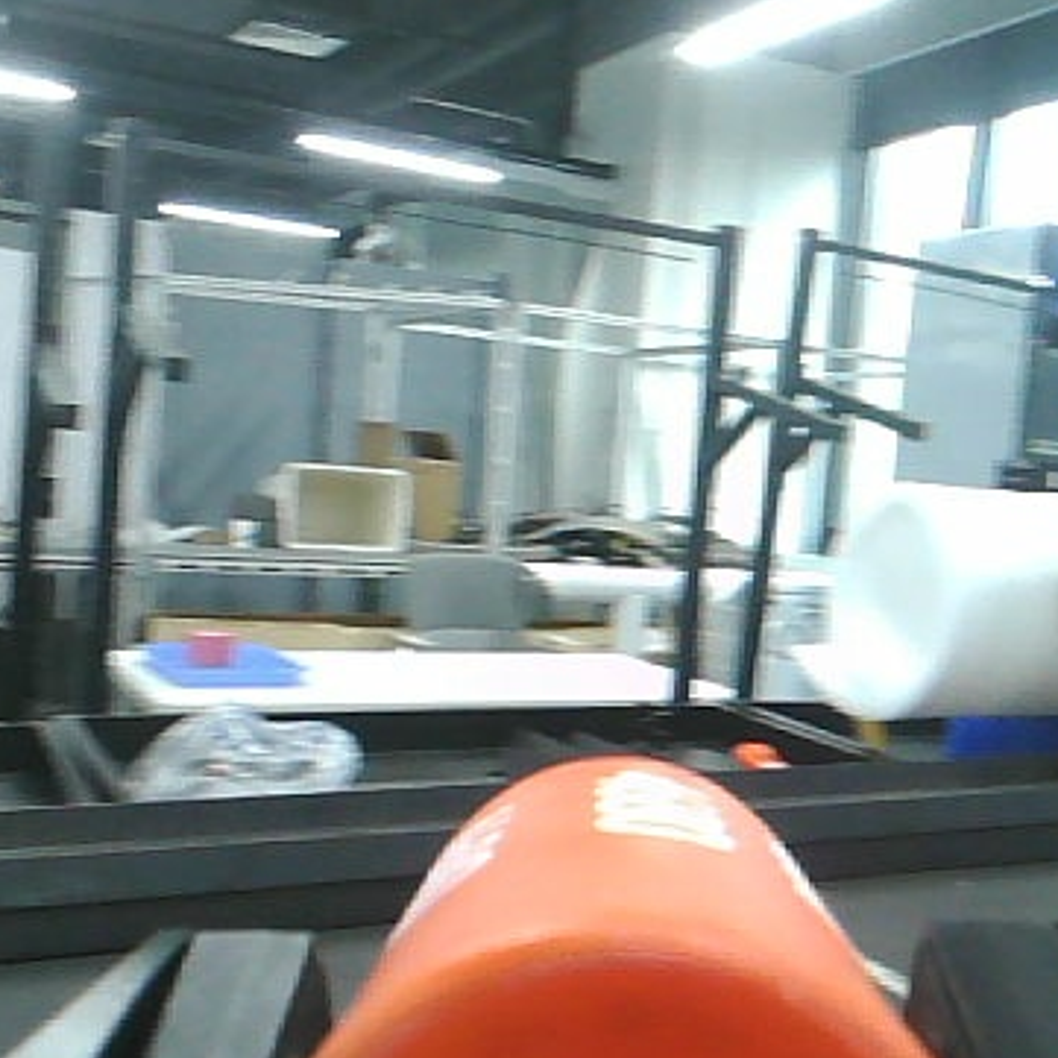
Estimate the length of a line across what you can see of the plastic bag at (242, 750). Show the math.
Actual size ≈ 25.6 cm
Edge pixels: (140, 756), (359, 745)
Apparent size = sqrt((359 - 140)^2 + (756 - 745)^2) = 219 px
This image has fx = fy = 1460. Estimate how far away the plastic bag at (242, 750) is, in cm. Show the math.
Depth = focal length * actual size / apparent size = 1460 * 25.6 / 219 = 170.7 cm
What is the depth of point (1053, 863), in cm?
150.9
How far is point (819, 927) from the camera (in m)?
0.10
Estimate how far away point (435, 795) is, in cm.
137.1
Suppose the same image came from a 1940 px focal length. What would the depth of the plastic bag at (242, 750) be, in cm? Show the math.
Depth = focal length * actual size / apparent size = 1940 * 25.6 / 219 = 226.8 cm
